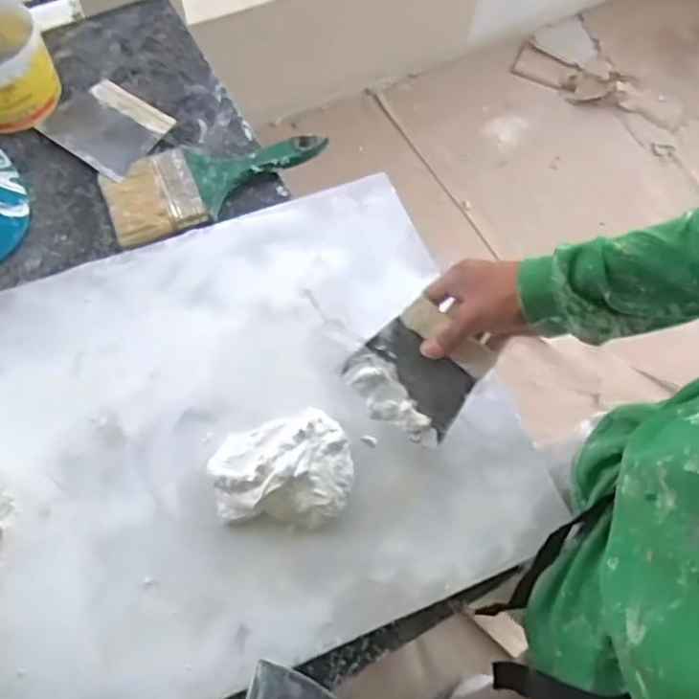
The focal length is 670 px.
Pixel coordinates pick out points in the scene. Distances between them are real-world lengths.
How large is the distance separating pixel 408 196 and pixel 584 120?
0.555 m

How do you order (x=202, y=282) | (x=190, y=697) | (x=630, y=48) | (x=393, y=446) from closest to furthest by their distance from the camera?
(x=190, y=697)
(x=393, y=446)
(x=202, y=282)
(x=630, y=48)

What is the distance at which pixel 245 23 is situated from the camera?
1.574 m

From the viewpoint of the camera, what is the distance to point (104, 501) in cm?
56.2

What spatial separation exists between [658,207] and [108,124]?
58.45 inches

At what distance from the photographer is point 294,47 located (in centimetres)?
166.7

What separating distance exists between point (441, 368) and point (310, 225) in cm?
22.0

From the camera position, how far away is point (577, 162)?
1.787 metres

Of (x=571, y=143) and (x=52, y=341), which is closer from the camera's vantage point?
(x=52, y=341)

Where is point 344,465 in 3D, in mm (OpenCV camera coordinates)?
(-4, 97, 560)

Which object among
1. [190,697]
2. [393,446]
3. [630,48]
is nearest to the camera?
[190,697]

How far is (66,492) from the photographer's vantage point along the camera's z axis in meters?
0.565

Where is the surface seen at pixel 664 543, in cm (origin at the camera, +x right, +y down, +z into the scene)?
(16.7, 10.3, 35.6)

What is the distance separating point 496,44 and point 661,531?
72.38 inches

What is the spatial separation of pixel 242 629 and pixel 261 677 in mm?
164

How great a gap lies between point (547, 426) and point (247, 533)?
101.6 cm

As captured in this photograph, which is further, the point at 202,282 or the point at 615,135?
the point at 615,135

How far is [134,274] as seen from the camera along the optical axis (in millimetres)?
654

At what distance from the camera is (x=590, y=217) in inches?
69.40

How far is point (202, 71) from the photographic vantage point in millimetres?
781

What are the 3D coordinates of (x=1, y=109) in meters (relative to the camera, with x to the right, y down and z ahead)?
(-0.366, -0.252, 0.705)

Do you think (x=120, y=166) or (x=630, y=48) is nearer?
(x=120, y=166)

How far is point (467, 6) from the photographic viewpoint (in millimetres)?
1801
